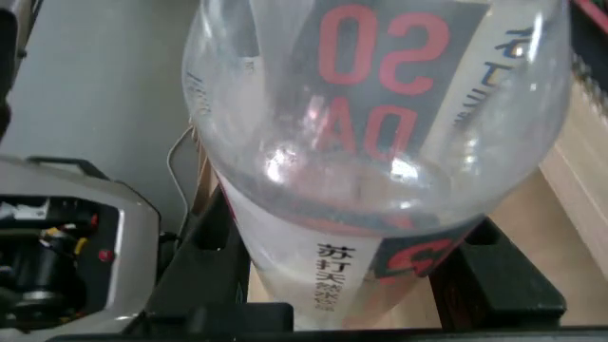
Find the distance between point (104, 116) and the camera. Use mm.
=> 1193
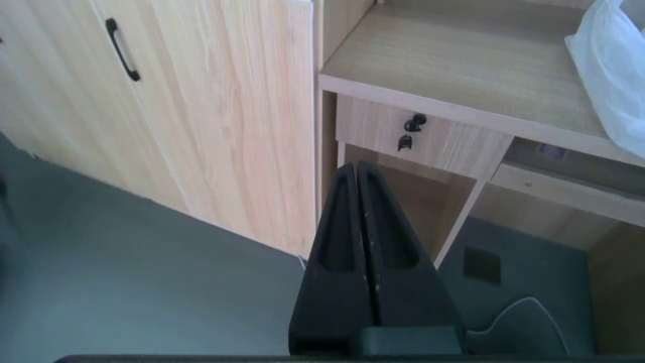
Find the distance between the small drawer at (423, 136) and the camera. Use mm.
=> 552
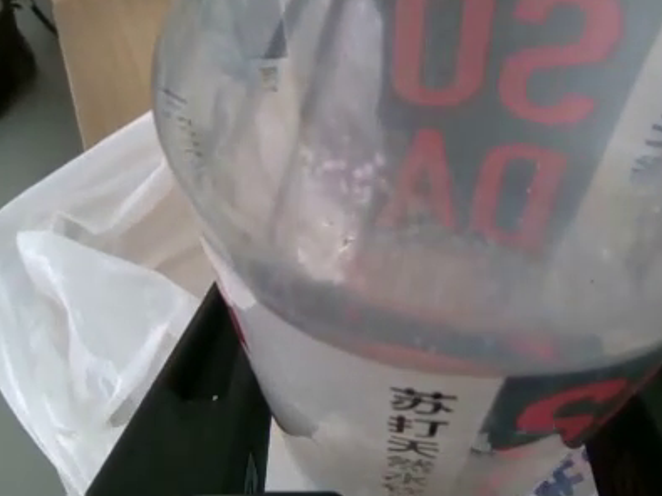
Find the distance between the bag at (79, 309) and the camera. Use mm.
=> 212
